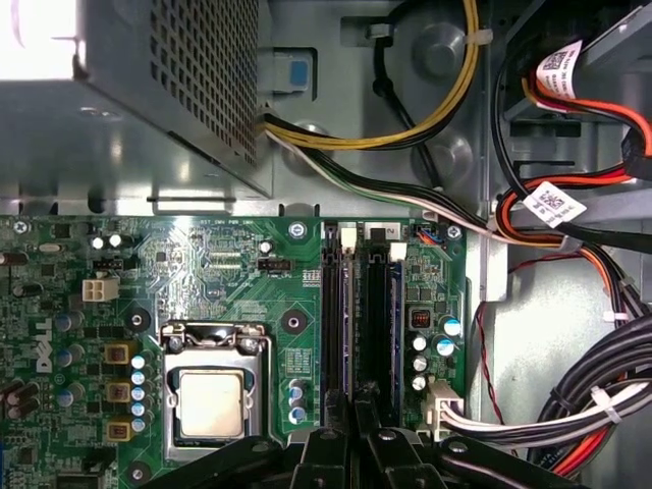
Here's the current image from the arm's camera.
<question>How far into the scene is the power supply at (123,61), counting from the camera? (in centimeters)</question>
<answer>5.8 centimeters</answer>
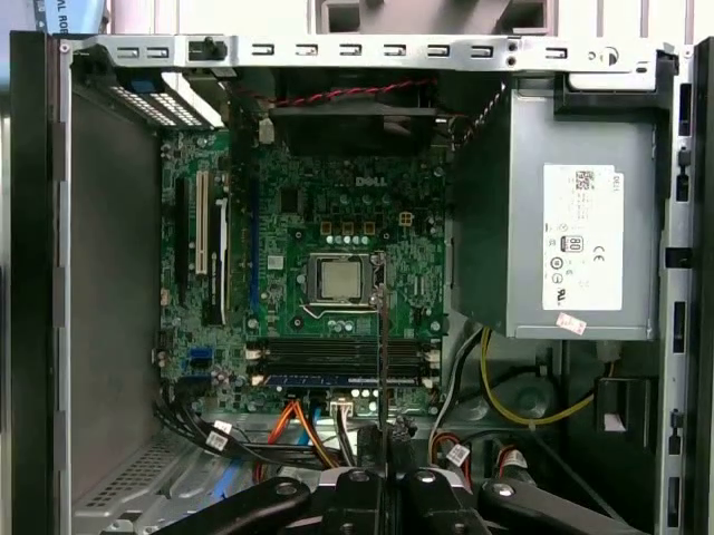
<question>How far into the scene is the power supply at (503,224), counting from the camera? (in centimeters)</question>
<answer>24.5 centimeters</answer>
